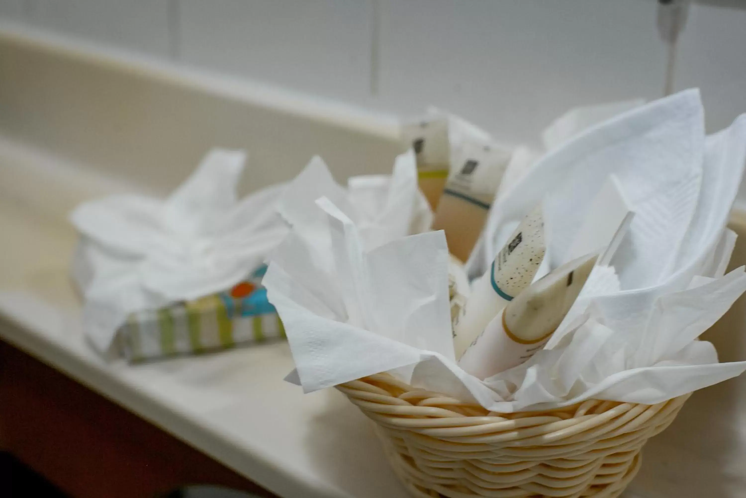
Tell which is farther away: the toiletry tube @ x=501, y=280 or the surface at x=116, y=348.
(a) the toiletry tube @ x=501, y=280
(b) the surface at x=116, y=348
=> (b)
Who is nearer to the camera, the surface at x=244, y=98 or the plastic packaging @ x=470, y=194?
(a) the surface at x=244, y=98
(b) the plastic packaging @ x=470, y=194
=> (b)
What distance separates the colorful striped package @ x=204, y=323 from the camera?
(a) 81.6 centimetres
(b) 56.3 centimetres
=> (a)
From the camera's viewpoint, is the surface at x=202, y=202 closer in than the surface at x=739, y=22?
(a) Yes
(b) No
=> (b)
